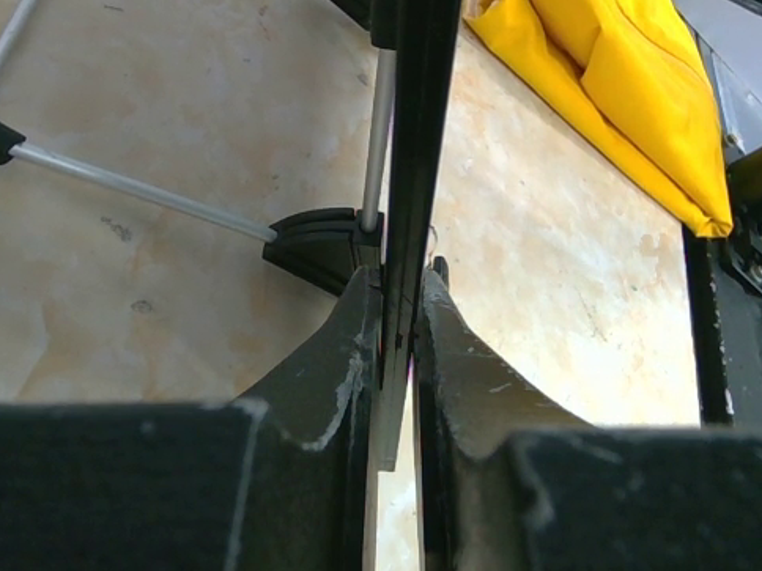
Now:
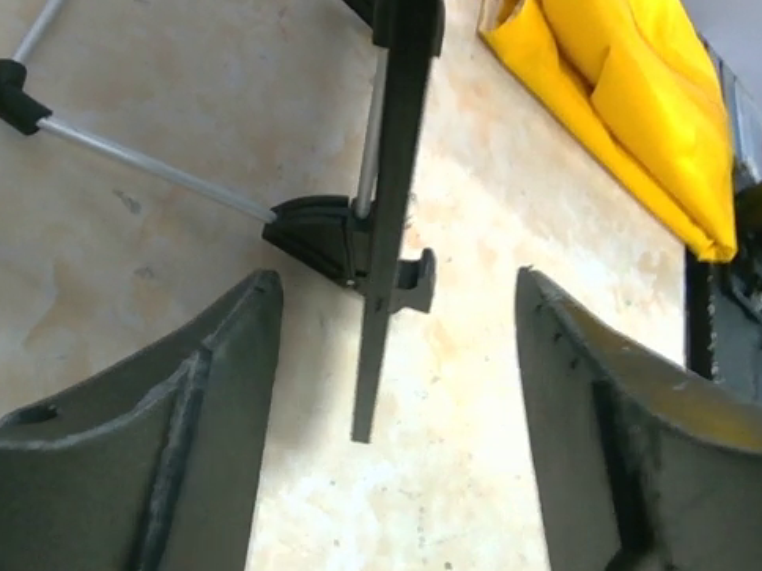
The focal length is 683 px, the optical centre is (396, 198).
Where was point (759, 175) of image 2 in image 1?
[747, 147]
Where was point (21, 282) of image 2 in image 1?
[7, 330]
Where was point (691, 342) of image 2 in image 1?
[697, 321]
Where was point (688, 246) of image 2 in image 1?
[685, 224]
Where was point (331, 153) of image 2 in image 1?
[327, 158]
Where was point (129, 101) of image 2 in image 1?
[109, 118]
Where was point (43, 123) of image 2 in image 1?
[16, 150]
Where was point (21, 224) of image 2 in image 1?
[2, 264]
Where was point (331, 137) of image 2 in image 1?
[325, 141]
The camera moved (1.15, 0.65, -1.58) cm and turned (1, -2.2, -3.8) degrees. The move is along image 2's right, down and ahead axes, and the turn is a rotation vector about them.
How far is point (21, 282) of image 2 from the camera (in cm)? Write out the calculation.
Match in image 1: (7, 330)
Lens distortion: small
Without the rotation = (7, 330) rotated by (-1, 2.2, 3.8) degrees = (32, 315)
Parallax in y = 315 - 282 = 33 px
Pixels from centre = 315 - 198 = 117 px
Depth = (focal length · move down - pixels from centre · move ahead) / parallax = (683 · 0.65 - 117 · (-1.58)) / 33 = (443.95 - (-184.86)) / 33 = 628.81 / 33 = 19.1 cm
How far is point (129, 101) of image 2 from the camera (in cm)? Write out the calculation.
Match in image 1: (109, 118)
Lens distortion: small
Without the rotation = (109, 118) rotated by (-1, 2.2, 3.8) degrees = (145, 114)
Parallax in x = 145 - 129 = 16 px
Pixels from centre = 145 - 396 = -251 px
Depth = (focal length · move right - pixels from centre · move ahead) / parallax = (683 · 1.15 - (-251) · (-1.58)) / 16 = (785.45 - 396.58) / 16 = 388.87 / 16 = 24.3 cm
